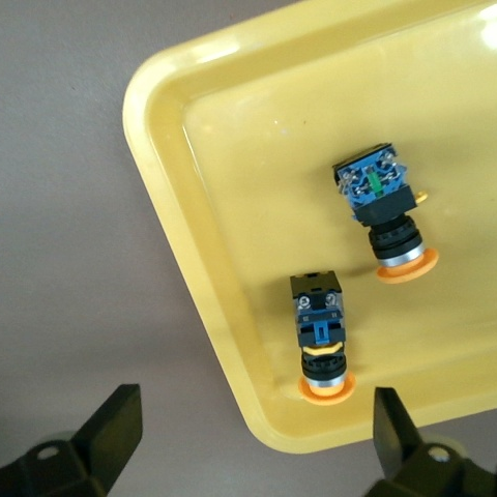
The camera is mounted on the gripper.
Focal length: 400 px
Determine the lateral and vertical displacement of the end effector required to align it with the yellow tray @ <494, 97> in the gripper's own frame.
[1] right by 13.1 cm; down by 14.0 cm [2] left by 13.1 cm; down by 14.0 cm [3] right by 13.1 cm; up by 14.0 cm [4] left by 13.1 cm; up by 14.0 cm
[3] right by 13.1 cm; up by 14.0 cm
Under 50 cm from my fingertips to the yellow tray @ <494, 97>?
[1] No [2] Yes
[2] Yes
